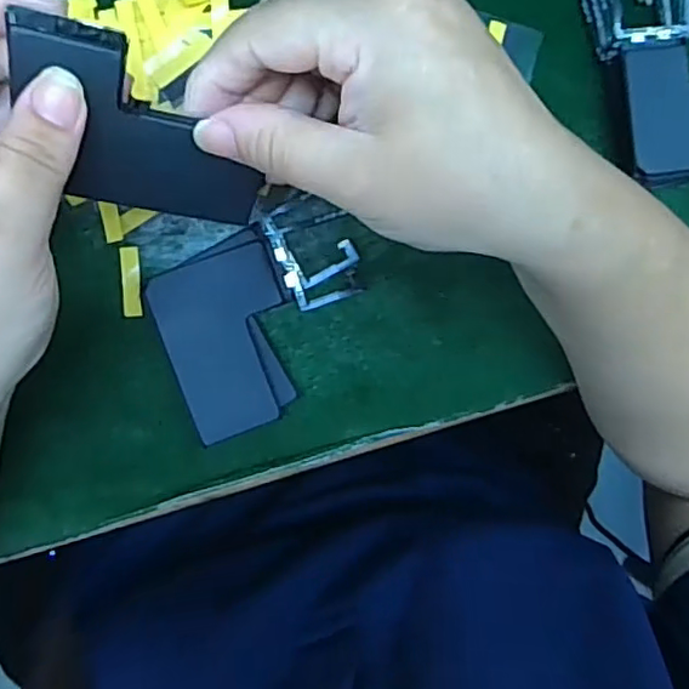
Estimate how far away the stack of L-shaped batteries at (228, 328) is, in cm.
30.1
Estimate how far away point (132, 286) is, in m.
0.293
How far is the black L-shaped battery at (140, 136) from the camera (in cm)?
21.1
